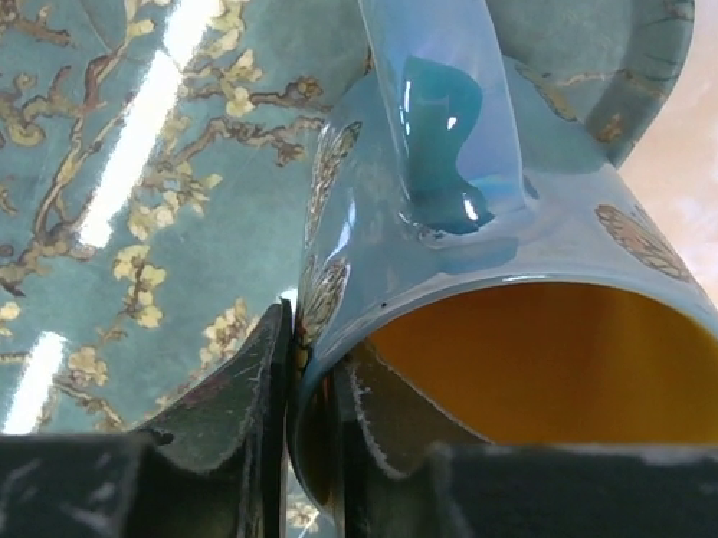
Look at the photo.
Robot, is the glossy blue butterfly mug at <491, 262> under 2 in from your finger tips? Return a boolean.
False

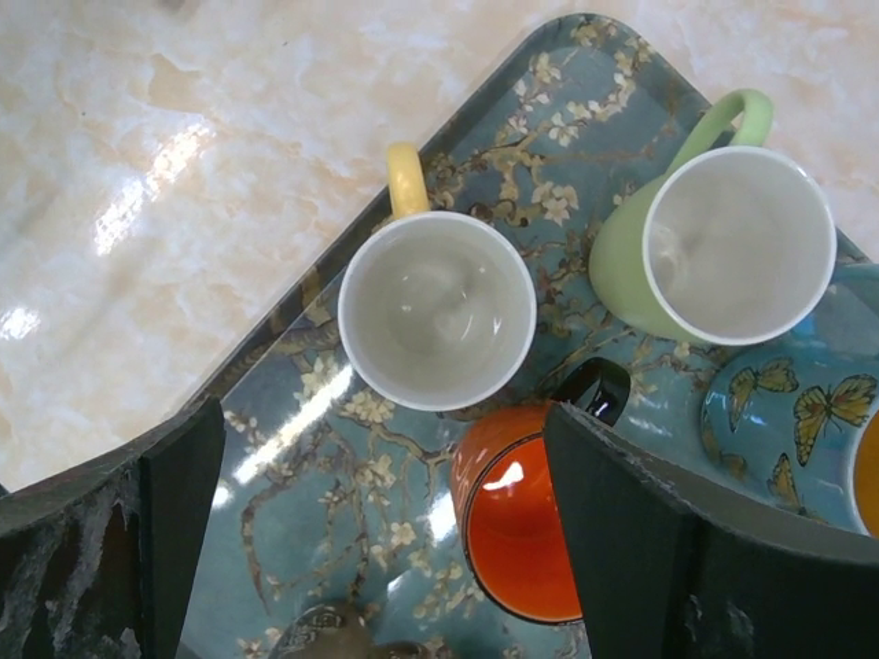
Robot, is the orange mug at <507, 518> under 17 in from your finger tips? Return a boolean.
True

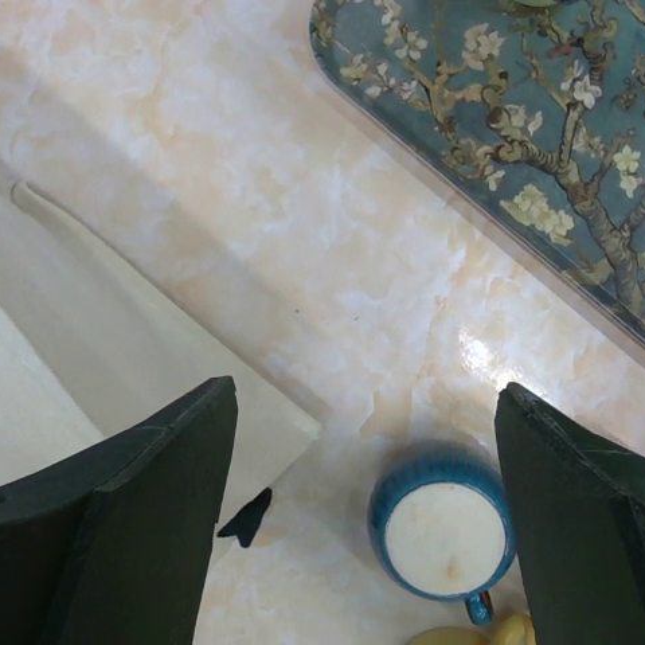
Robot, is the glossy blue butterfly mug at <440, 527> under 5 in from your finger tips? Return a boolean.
False

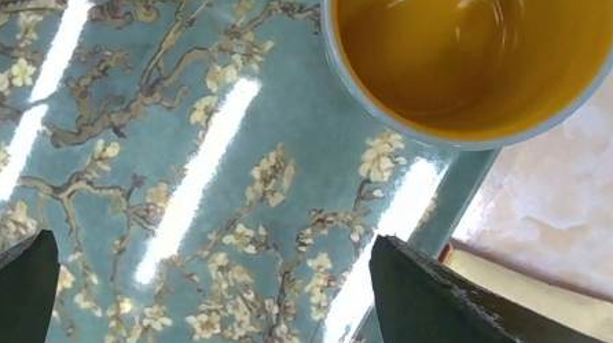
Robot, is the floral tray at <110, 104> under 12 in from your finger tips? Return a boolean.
True

